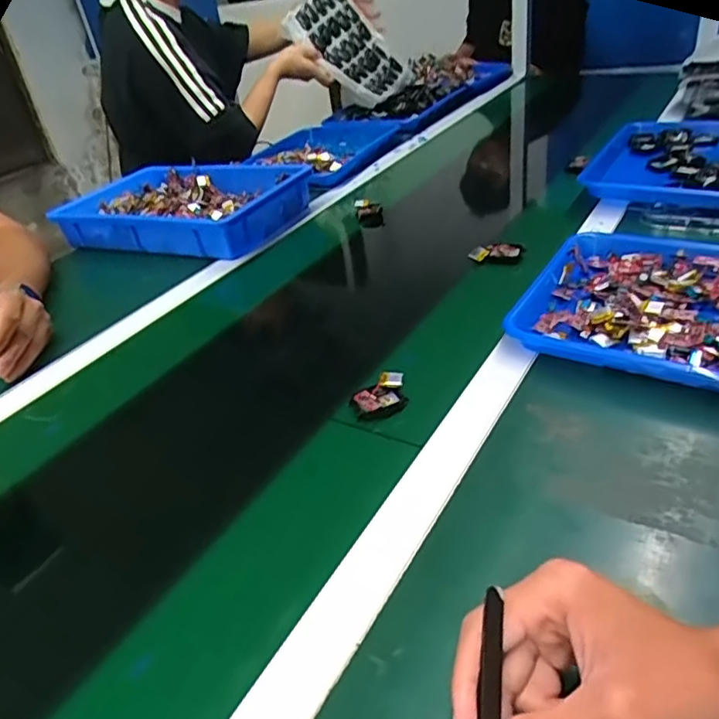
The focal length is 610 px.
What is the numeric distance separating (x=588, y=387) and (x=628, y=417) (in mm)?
48

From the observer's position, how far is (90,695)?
0.350 meters

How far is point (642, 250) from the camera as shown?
0.692 metres

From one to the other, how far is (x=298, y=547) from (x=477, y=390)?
246mm

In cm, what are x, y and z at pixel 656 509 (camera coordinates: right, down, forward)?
(20.2, 10.2, 41.4)

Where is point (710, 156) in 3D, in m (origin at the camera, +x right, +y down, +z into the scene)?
(0.535, -0.309, 0.930)

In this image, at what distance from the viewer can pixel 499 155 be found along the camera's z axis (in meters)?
1.891

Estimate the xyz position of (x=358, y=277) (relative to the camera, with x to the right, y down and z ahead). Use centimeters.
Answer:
(-0.5, -36.8, 272.9)

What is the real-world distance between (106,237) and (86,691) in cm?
73.3

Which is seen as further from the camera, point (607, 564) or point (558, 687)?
point (607, 564)

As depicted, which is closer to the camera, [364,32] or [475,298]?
[475,298]

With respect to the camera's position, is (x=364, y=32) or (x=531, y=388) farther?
(x=364, y=32)

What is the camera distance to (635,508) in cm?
41.7

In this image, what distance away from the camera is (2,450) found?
1.000 m

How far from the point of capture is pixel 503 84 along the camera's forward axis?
1544mm

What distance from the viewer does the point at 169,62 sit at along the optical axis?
3.682 feet

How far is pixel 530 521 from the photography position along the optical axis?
16.29 inches

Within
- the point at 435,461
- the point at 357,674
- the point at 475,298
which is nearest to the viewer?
the point at 357,674

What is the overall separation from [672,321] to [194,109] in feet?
3.126

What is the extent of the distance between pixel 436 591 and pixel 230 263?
1.894 ft

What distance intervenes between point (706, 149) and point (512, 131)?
939 millimetres

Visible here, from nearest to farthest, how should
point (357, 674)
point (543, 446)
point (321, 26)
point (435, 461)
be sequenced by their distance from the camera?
point (357, 674), point (543, 446), point (435, 461), point (321, 26)

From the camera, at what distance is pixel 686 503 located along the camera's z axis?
1.367ft
